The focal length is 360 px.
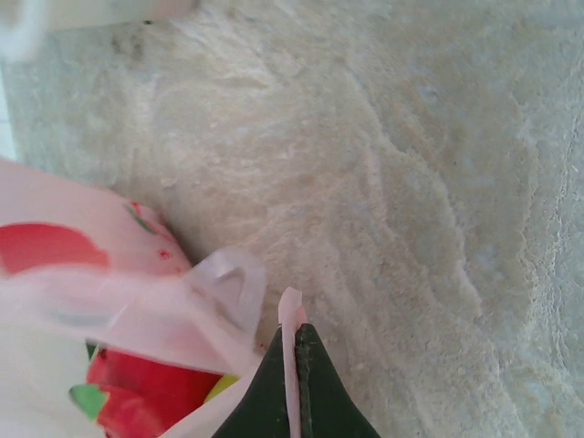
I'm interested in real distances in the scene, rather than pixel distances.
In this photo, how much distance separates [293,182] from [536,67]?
125mm

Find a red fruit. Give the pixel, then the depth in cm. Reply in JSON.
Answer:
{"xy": [146, 402], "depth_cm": 20.5}

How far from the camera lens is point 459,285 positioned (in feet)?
0.54

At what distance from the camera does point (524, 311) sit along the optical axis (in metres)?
0.15

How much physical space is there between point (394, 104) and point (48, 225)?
0.19m

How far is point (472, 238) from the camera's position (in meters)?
0.16

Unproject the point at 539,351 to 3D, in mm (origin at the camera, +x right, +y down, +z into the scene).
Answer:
(105, 55, 150)

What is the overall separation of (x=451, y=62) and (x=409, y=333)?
130mm

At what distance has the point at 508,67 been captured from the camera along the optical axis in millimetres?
136

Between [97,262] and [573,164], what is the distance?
8.62 inches

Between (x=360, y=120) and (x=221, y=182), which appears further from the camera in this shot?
(x=221, y=182)

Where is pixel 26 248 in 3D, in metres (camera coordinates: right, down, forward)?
(-0.133, 0.014, 0.177)

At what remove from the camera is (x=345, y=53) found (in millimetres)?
175

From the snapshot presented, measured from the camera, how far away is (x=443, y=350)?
176mm

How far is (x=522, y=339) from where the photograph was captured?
153 millimetres

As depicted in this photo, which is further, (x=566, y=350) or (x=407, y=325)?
(x=407, y=325)

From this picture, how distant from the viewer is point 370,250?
0.622 feet

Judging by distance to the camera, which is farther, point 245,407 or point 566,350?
point 566,350
